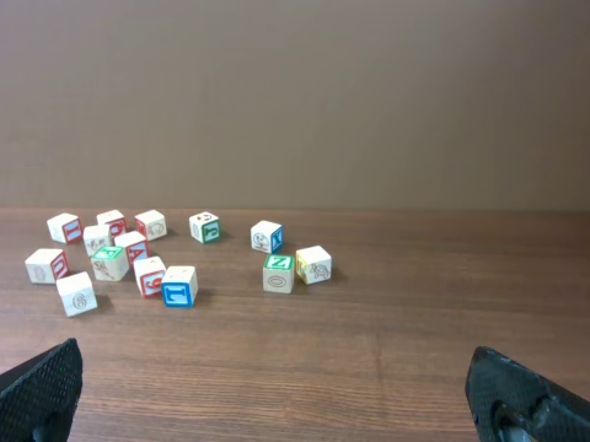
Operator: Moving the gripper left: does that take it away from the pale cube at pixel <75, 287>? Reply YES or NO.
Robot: NO
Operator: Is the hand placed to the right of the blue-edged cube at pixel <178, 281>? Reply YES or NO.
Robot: YES
